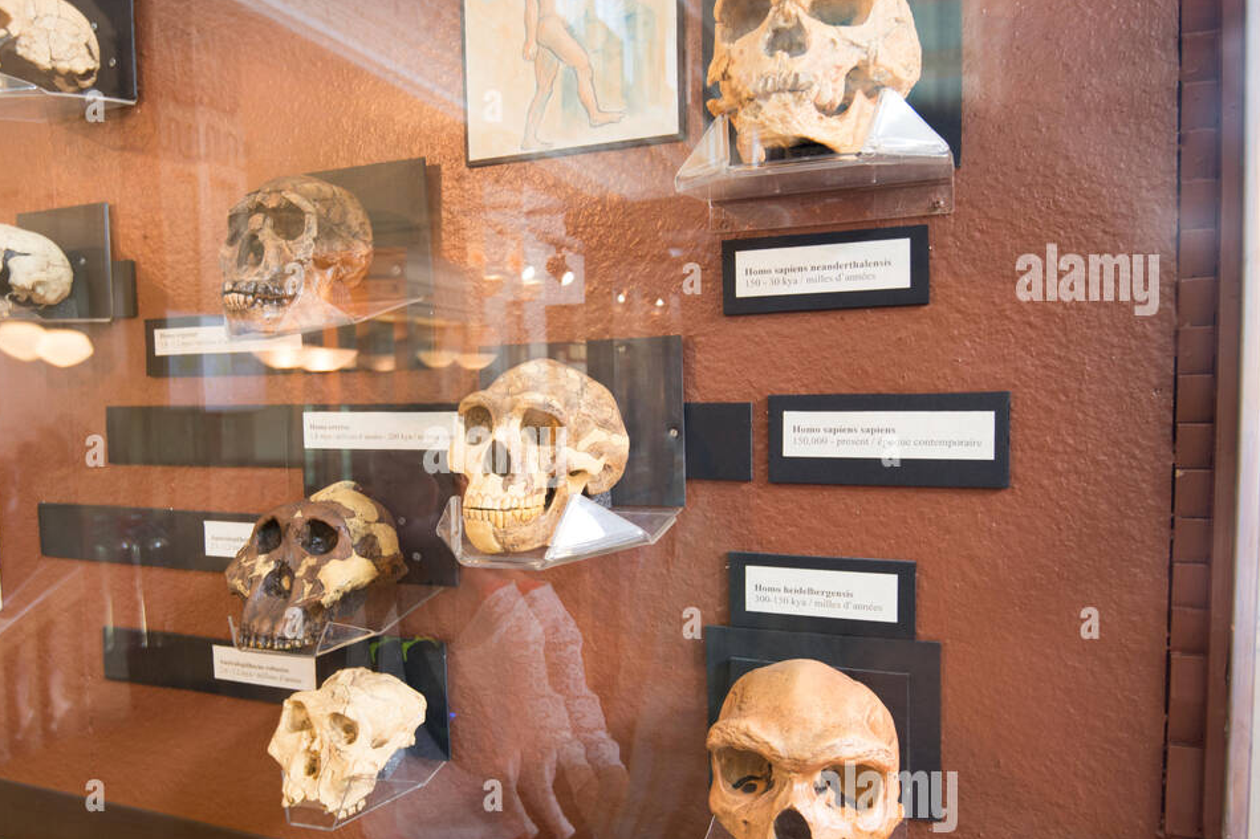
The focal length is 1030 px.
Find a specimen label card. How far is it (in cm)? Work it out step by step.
Pixel: (891, 440)
Edge pixels: (771, 438), (1009, 442)
Apparent size = √((1009 - 771)² + (442 - 438)²) = 238 px
Physical size ≈ 18.0 cm
Distance = focal length · physical size / apparent size = 1030 · 18.0 / 238 = 77.9 cm
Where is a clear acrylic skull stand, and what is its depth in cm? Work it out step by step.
Pixel: (826, 170)
Edge pixels: (674, 176), (947, 153)
Apparent size = √((947 - 674)² + (176 - 153)²) = 274 px
Physical size ≈ 19.2 cm
Distance = focal length · physical size / apparent size = 1030 · 19.2 / 274 = 72.2 cm
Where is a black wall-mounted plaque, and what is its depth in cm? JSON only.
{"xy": [930, 9], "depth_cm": 73.3}
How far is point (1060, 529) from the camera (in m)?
0.75
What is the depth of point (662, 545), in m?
0.86
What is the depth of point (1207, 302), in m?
0.70
